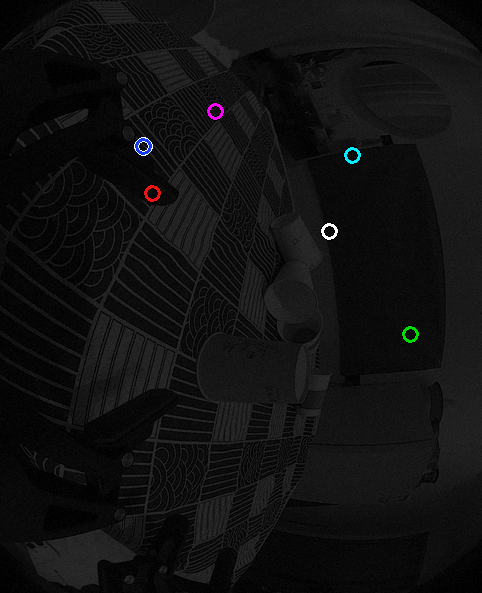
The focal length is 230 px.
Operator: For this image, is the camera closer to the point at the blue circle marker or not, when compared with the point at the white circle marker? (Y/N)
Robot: Y.
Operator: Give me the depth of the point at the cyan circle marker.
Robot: ~34.7 in.
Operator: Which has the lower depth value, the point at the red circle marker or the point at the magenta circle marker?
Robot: The point at the red circle marker.
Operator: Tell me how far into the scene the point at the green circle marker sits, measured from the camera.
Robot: ~35.7 in.
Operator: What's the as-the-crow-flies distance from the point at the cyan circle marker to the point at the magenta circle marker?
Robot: ~38.1 in.
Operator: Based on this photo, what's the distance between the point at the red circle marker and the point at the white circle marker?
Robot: ~42.4 in.
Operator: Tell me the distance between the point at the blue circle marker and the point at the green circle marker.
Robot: ~49.3 in.
